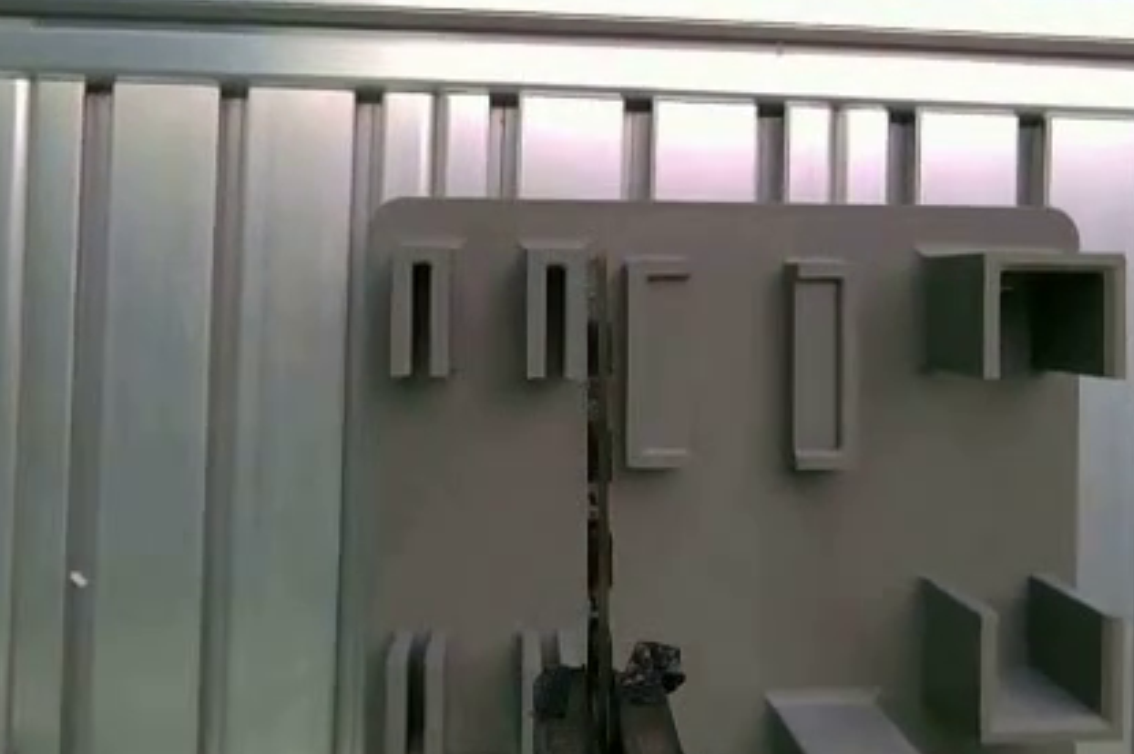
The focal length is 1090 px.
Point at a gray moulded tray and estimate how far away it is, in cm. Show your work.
Position in the image: (845, 493)
Edges: (347, 517), (1074, 527)
Size in pixels = sqrt((1074 - 347)^2 + (527 - 517)^2) = 727 px
Physical size: about 21.3 cm
Distance from the camera = focal length * physical size / size in pixels = 1090 * 21.3 / 727 = 31.9 cm
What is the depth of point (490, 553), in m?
0.311
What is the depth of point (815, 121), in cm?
32.2
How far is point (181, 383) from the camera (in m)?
0.314
